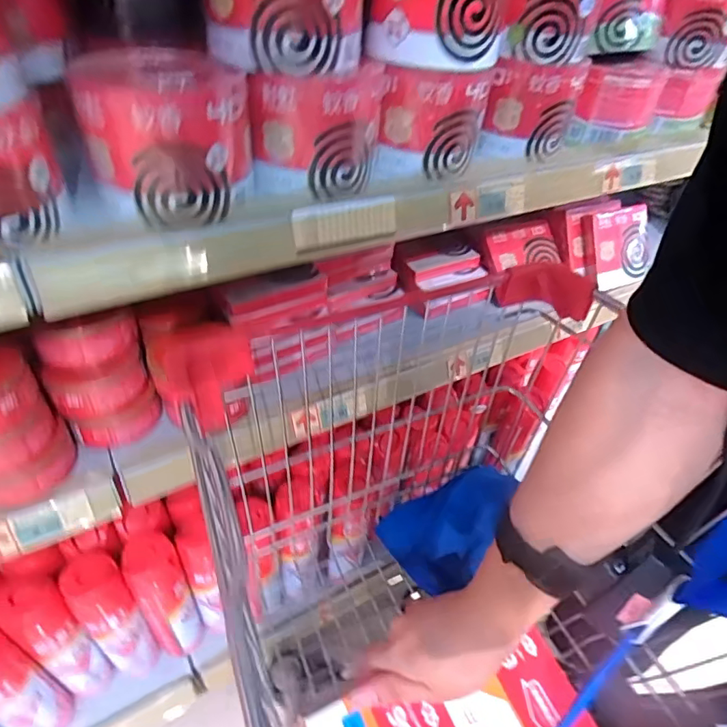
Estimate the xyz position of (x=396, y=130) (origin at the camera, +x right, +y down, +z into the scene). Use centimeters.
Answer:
(3.4, -24.3, 51.6)

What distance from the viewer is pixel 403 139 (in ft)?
1.693

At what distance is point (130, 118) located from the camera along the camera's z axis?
0.358 m

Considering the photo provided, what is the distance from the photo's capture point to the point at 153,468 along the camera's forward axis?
0.570 metres

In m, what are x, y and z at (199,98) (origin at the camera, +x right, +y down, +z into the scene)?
(-0.126, -0.203, 0.380)

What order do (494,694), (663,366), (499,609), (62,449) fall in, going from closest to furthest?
1. (663,366)
2. (499,609)
3. (494,694)
4. (62,449)

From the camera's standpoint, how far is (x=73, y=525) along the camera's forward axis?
53.2 cm

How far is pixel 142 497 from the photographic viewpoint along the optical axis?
56.5 cm

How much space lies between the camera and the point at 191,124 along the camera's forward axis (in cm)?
37.3

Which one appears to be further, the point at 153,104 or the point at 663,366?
the point at 153,104

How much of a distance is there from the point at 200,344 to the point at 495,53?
39.2cm

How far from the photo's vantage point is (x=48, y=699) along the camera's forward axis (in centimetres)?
63.0

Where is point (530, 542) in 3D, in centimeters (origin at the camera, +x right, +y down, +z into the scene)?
(11.4, 12.2, 33.8)

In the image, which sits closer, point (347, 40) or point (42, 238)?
point (42, 238)

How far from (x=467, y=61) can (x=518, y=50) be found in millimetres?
106

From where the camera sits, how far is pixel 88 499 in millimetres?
531

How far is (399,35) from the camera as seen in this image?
456 millimetres

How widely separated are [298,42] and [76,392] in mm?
405

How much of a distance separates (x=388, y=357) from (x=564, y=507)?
41.9cm

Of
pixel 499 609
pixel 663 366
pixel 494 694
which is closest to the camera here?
pixel 663 366

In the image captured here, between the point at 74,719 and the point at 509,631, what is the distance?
2.263 feet

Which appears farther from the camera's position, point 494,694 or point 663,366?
point 494,694

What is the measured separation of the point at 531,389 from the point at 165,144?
69.7cm
